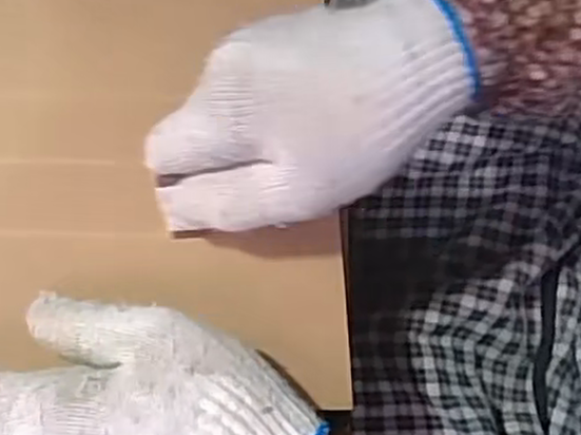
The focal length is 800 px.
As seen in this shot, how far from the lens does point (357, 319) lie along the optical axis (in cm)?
47.4

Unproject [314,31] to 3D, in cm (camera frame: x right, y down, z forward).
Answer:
(1.0, -7.7, 33.3)

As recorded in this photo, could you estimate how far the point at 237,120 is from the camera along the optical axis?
0.313 metres

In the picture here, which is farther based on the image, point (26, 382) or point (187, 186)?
point (187, 186)

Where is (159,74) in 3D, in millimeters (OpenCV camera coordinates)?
(-68, -74, 413)

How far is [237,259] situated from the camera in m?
0.370

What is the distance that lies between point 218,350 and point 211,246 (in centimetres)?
7.2

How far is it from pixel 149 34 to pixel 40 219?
0.119 metres

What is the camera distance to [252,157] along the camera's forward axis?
12.86 inches

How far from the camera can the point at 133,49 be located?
42.0 centimetres

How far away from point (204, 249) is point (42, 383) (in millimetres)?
104

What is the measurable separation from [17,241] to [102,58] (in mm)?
110

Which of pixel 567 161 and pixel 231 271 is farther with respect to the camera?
pixel 567 161

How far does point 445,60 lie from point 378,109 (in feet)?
0.104

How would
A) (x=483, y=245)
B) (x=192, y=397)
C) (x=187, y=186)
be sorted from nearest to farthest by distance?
(x=192, y=397) < (x=187, y=186) < (x=483, y=245)

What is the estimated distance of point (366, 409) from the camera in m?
0.466

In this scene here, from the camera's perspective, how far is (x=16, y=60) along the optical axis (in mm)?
409

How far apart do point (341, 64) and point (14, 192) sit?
0.171 meters

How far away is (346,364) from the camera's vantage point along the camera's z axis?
346mm

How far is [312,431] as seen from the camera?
29.7 cm

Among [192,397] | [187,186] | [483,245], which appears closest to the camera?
[192,397]

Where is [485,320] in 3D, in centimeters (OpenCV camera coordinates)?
(11.1, 5.9, 46.2)
